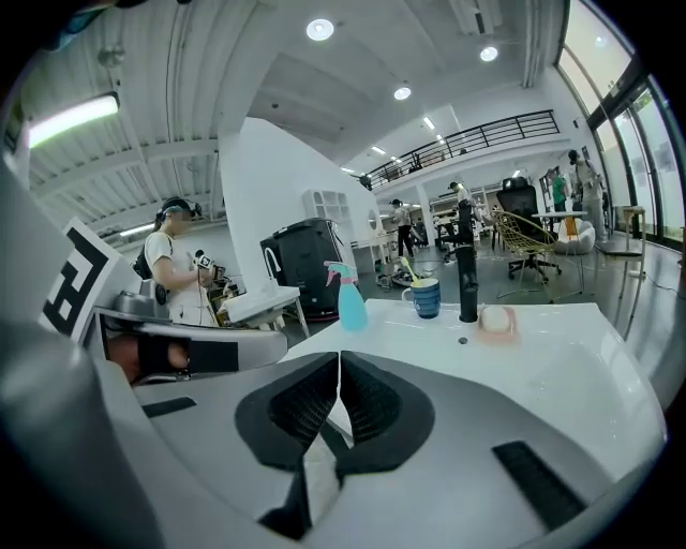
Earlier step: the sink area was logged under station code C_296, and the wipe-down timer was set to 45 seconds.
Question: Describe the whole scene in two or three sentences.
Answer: A gripper with dark, ridged fingertips is held in front of a white sink, with a spray bottle, a mug holding a toothbrush-like item and a bar of soap along its rim. Behind it is a large, bright workshop-like room with a high white ceiling, a railed upper level, chairs and tables. Several people are standing around, including one on the left wearing a cap and headgear.

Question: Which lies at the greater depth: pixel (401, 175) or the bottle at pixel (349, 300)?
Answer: Pixel (401, 175).

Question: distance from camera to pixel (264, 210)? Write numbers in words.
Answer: Two hundred thirty-one centimetres.

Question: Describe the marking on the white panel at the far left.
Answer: It has a bold, blocky black pattern on white, like a fiducial marker.

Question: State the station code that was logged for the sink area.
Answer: C_296

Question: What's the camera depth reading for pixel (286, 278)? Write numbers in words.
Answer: One hundred seventy-three centimetres.

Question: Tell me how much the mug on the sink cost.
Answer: I can't tell the mug's price from the photo.

